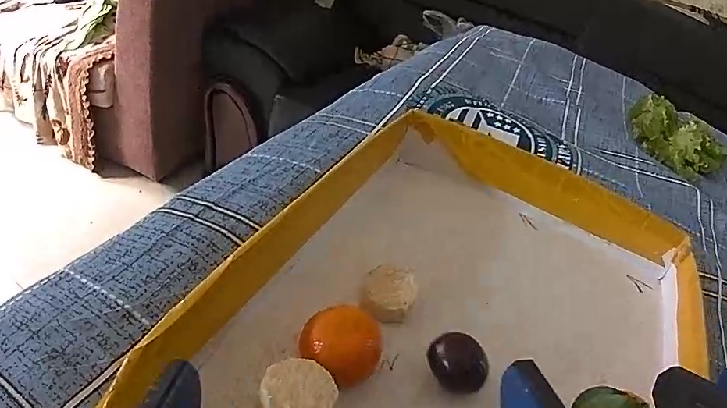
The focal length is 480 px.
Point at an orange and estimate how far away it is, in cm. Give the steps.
Location: (343, 340)
Edge pixels: (312, 317), (376, 367)
Size in pixels = √((376 − 312)² + (367 − 317)²) = 81 px
Physical size ≈ 3.4 cm
Depth = focal length × physical size / size in pixels = 480 × 3.4 / 81 = 20.1 cm
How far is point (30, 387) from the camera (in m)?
0.16
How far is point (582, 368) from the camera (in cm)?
22.8
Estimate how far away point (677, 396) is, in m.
0.13
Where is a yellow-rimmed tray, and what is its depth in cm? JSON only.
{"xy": [525, 256], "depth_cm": 28.8}
